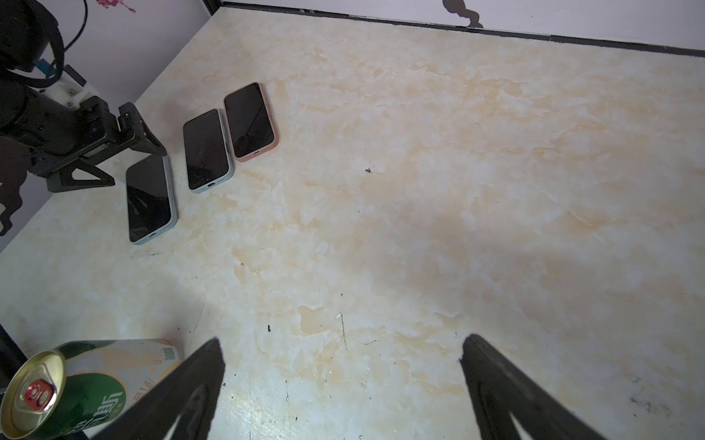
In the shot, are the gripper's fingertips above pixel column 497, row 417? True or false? true
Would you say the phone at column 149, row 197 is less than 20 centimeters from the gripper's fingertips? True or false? false
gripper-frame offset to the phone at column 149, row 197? left 31.3 centimeters, down 6.9 centimeters, forward 29.6 centimeters
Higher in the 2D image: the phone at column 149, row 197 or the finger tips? the phone at column 149, row 197
